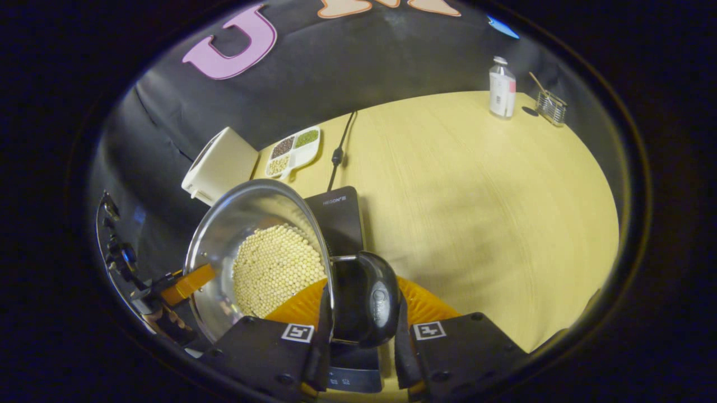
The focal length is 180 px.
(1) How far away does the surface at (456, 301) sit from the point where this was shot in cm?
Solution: 17.5
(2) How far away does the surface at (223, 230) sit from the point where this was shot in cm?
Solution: 22.0
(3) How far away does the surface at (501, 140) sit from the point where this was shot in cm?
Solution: 25.6
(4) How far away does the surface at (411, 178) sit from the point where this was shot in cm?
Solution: 28.9
